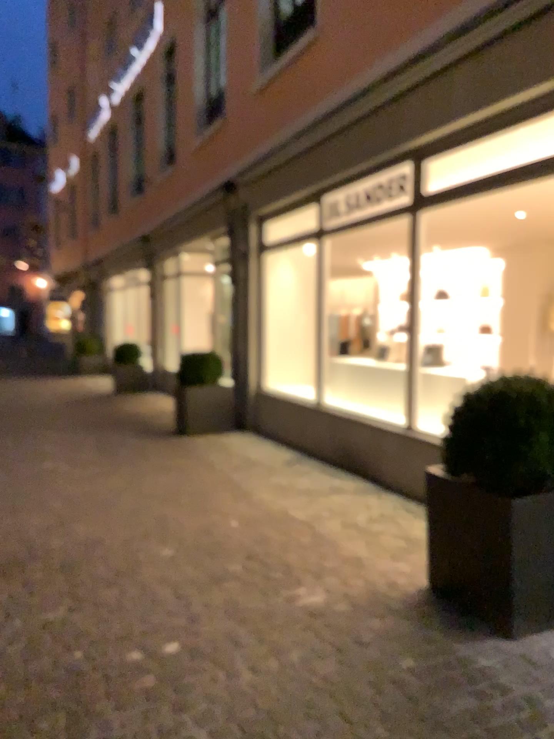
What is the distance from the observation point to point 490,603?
269 cm

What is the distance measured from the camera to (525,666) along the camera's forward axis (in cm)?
235

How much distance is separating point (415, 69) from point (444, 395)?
7.52 ft

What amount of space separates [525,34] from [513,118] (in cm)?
43

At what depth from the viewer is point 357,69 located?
16.0 feet

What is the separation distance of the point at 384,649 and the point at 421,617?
1.07 feet

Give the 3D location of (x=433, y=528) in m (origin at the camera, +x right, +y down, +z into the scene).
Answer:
(0.71, 0.75, 2.83)

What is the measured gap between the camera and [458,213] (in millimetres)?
4383

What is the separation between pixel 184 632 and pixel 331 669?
691mm

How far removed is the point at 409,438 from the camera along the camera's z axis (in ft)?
15.1

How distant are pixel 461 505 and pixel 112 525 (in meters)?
2.40

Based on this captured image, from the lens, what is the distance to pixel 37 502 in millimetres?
4773

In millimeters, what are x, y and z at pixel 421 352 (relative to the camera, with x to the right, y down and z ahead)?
(1100, -70, 4754)

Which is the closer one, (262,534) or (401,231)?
(262,534)

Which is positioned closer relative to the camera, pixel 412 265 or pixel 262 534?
pixel 262 534

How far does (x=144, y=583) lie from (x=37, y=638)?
24.9 inches

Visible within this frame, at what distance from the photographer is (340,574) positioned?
3234 mm

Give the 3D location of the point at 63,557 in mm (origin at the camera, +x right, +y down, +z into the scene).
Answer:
(-1236, 1139, 3658)

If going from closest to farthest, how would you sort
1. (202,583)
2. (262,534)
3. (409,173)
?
(202,583) < (262,534) < (409,173)

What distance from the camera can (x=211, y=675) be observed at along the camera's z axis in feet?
7.71

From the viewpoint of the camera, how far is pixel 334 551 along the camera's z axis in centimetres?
356

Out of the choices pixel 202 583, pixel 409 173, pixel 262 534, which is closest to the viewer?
pixel 202 583
